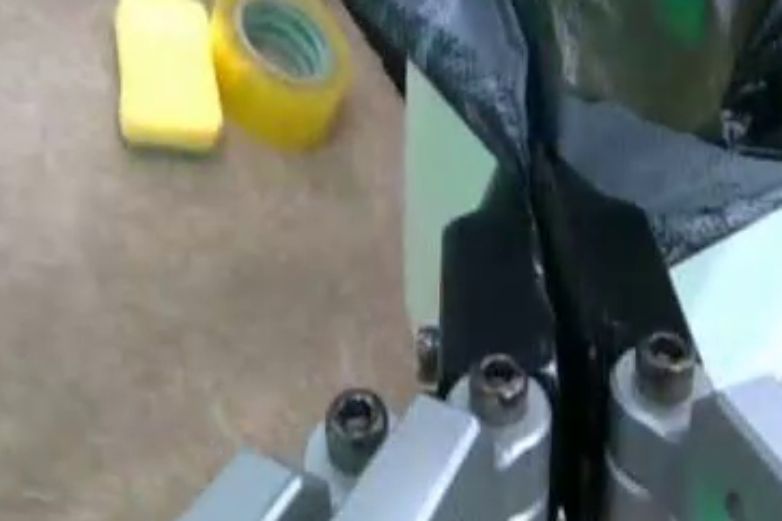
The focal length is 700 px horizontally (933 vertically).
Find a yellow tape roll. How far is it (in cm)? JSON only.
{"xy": [306, 48], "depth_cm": 62.1}
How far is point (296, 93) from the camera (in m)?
0.570
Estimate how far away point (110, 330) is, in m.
0.423
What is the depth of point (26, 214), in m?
0.433
